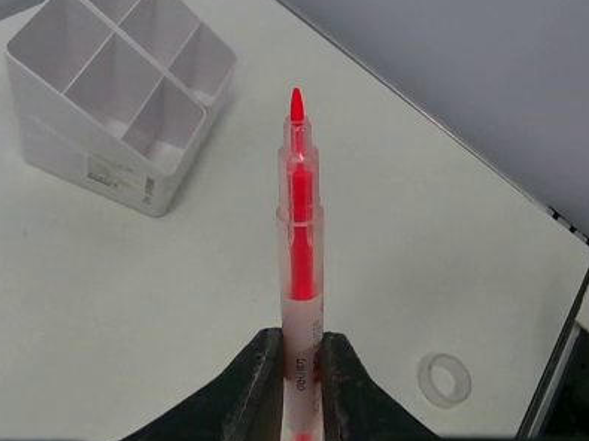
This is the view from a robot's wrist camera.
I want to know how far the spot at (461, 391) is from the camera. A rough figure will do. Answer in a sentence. The estimated depth of the spot at (461, 391) from the camera is 569 millimeters.
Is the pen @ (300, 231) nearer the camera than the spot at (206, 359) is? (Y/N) Y
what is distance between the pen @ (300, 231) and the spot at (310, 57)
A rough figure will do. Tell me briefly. Straight-line distance, the pen @ (300, 231) to the spot at (310, 57): 705 millimeters.
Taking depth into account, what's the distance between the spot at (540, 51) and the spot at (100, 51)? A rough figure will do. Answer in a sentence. The straight-line distance between the spot at (540, 51) and the spot at (100, 51) is 510 millimeters.
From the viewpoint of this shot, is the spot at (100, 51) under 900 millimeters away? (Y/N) Y
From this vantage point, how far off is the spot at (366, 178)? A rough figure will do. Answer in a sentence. The z-distance from the camera to the spot at (366, 178) is 697 millimeters.
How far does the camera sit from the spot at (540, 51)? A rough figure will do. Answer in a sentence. From the lens, the spot at (540, 51) is about 718 millimeters away.
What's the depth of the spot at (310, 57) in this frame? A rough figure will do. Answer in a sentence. From where the picture was taken, the spot at (310, 57) is about 791 millimeters away.
